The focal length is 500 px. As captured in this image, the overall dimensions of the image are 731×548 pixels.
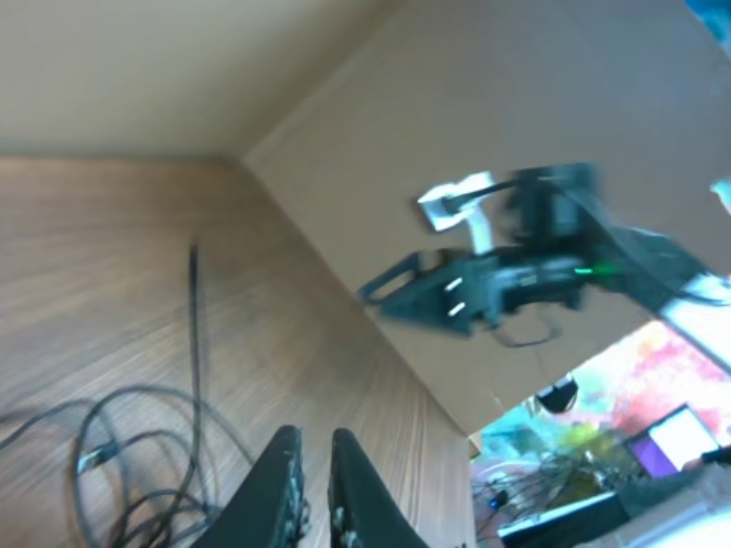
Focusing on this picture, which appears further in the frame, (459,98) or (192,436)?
(459,98)

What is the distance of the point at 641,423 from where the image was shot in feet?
8.362

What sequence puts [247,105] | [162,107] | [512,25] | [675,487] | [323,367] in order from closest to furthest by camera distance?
[162,107] → [323,367] → [247,105] → [512,25] → [675,487]

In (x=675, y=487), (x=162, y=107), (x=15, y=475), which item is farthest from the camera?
(x=675, y=487)

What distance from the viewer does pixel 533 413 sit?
2659mm

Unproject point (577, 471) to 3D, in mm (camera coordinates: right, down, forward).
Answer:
(1031, 965, 2499)

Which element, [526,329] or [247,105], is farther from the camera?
[526,329]

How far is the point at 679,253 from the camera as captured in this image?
0.443 meters

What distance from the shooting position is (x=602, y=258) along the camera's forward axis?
1.483 ft

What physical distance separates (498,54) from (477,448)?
82.8 centimetres

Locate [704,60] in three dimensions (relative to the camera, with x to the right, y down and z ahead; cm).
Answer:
(58.6, -37.2, 90.8)

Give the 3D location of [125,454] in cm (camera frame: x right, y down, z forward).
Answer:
(-18.9, 14.2, 37.1)

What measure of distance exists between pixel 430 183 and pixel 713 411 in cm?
225.2

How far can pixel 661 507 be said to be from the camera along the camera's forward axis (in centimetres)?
53.8

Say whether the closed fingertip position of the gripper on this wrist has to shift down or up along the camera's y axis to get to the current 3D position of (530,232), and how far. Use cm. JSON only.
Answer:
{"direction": "up", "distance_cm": 7.2}

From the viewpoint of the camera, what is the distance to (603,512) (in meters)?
1.689

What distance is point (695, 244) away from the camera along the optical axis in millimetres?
968

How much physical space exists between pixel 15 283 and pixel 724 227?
1.104 metres

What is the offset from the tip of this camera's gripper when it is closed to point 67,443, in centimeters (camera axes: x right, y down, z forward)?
(-20.6, 8.9, 24.2)

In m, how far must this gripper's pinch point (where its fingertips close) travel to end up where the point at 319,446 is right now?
0.545

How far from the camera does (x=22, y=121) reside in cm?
46.0

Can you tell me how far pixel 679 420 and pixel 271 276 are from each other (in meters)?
2.400

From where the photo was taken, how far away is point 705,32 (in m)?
0.900

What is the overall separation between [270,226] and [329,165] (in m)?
0.200

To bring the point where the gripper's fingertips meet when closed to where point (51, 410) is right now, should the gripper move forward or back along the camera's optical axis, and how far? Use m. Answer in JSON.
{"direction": "forward", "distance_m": 0.246}

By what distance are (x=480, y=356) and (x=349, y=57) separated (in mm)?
678

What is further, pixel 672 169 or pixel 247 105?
pixel 672 169
